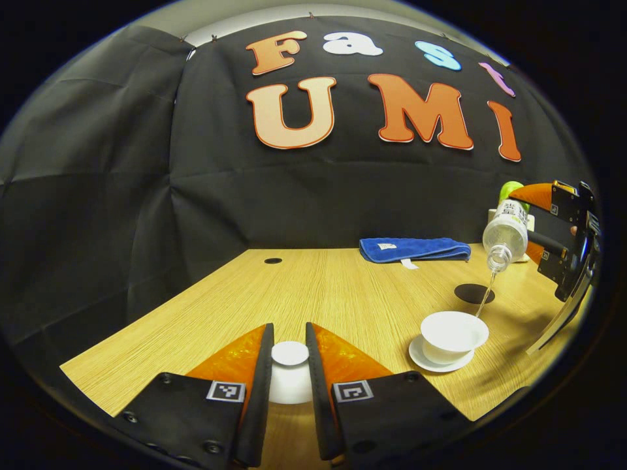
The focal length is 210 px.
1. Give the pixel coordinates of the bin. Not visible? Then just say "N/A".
N/A
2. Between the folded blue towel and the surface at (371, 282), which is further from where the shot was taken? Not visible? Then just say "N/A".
the folded blue towel
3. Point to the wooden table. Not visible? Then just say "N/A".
(325, 287)
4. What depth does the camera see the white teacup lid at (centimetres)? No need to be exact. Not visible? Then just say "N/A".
9 cm
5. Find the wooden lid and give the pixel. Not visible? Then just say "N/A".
N/A
